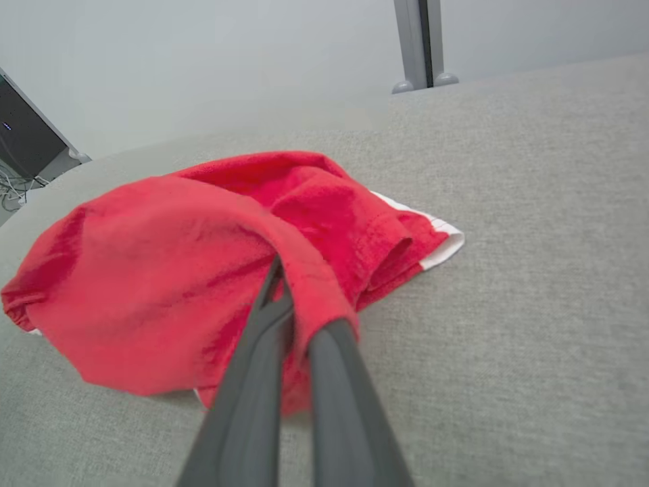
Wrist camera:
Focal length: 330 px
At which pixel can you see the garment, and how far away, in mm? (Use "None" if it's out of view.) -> (159, 270), 160 mm
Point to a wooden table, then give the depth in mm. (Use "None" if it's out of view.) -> None
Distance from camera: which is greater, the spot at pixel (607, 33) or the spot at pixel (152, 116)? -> the spot at pixel (152, 116)
